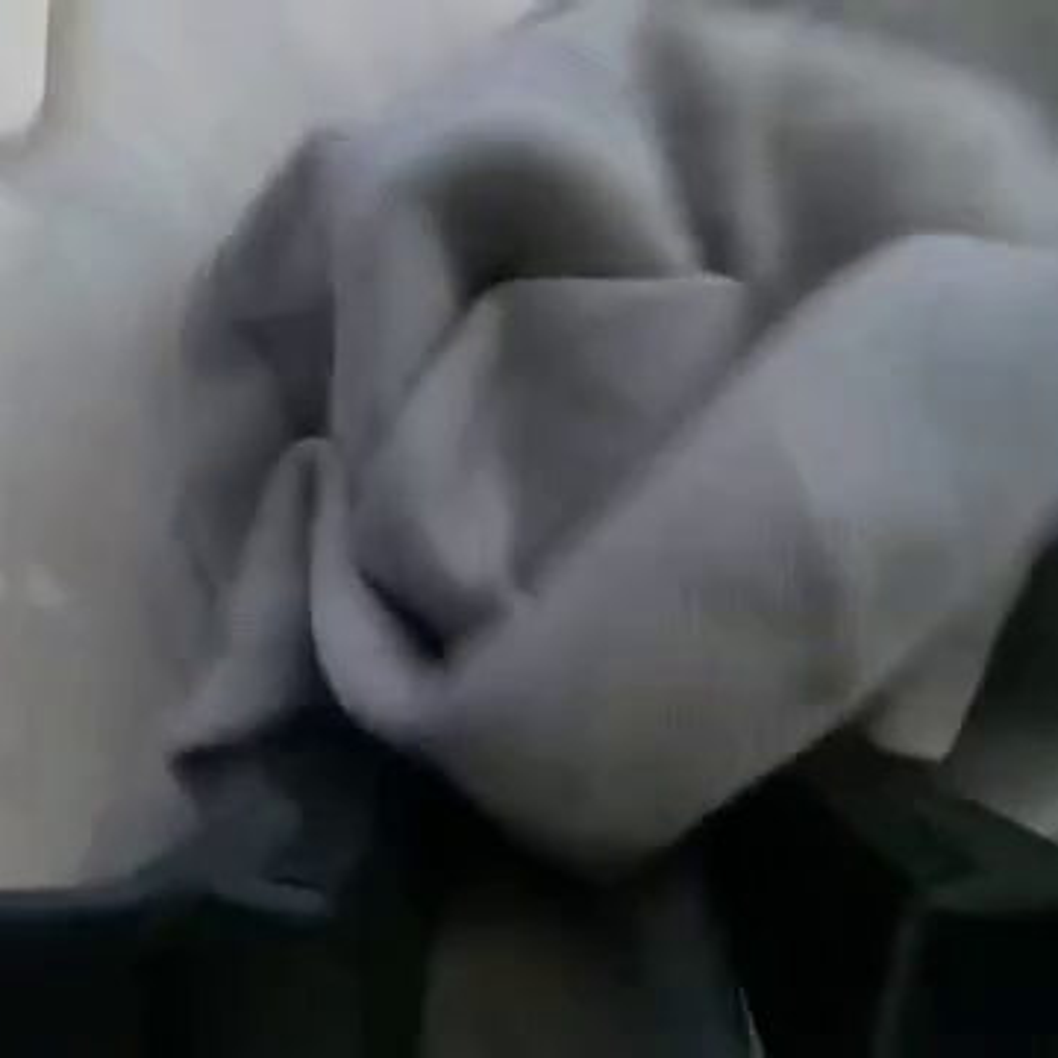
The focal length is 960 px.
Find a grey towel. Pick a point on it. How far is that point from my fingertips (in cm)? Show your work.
Where the fingertips would meet: at (575, 696), depth ≈ 10.9 cm
Grey towel: at (692, 342), depth ≈ 8.4 cm
Forward = object depth − fingertip depth = 8.4 − 10.9 = -2.5 cm
Right of the fingertips ≈ 0.8 cm
Down from the fingertips ≈ -3.5 cm
Distance = √(forward² + right² + down²) = √((-2.5)² + 0.8² + (-3.5)²) = 4.4 cm
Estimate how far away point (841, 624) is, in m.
0.08
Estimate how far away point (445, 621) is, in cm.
8.1
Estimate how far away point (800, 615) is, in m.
0.08
